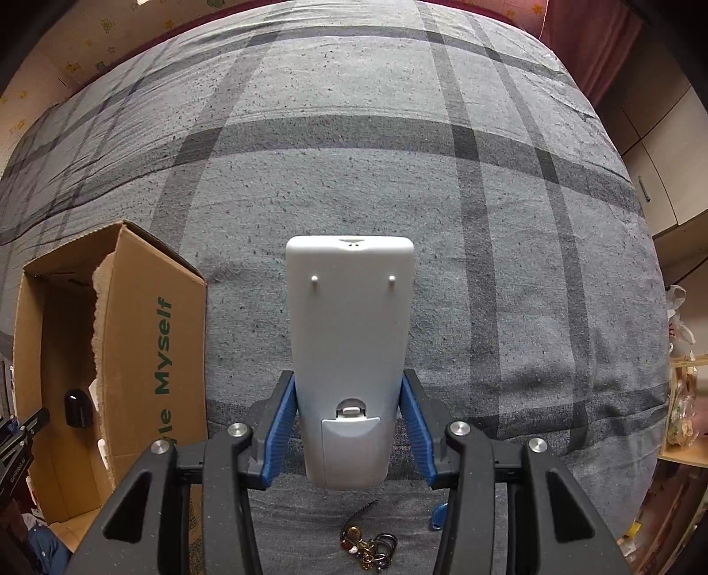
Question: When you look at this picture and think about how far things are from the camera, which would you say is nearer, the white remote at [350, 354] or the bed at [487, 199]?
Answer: the white remote

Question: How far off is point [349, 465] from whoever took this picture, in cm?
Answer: approximately 10.6 cm

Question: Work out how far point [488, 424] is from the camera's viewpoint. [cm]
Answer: approximately 18.4 cm

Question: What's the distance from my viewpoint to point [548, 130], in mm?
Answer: approximately 243 mm

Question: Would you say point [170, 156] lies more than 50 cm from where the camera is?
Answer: no

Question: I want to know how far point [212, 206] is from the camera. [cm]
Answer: approximately 22.8 cm

